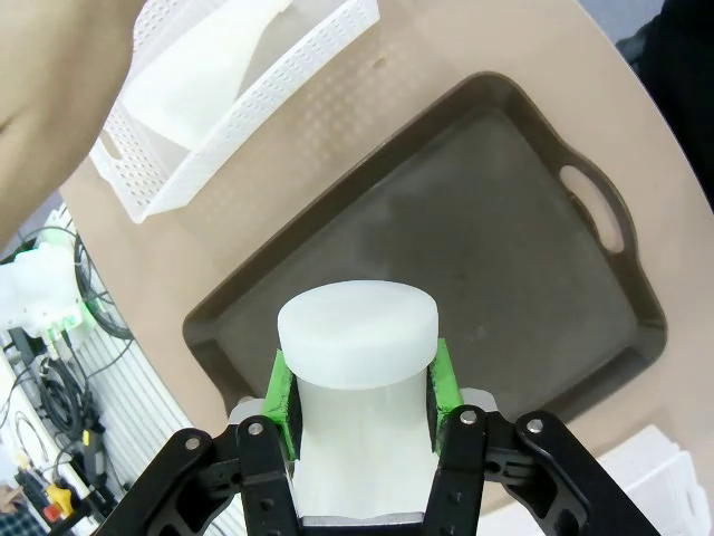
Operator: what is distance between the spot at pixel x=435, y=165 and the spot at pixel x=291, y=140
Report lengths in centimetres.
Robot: 13.2 centimetres
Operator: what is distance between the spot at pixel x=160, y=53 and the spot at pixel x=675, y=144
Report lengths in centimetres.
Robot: 53.1 centimetres
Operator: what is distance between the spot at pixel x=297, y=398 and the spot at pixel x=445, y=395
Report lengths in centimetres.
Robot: 4.8 centimetres
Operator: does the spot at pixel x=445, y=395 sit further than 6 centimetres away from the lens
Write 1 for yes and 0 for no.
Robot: 1
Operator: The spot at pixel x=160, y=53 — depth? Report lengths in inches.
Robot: 14.3 inches
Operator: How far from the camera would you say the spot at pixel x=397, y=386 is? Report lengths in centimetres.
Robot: 12.0 centimetres
